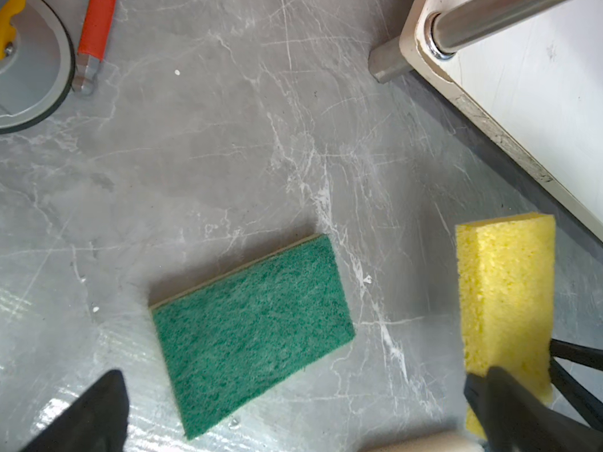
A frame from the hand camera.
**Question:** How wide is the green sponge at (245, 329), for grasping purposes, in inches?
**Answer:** 2.7in, roughly.

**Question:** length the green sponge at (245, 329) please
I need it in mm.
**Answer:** I make the green sponge at (245, 329) about 110mm.

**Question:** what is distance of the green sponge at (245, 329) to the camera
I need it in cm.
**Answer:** Estimated at 22.0cm.

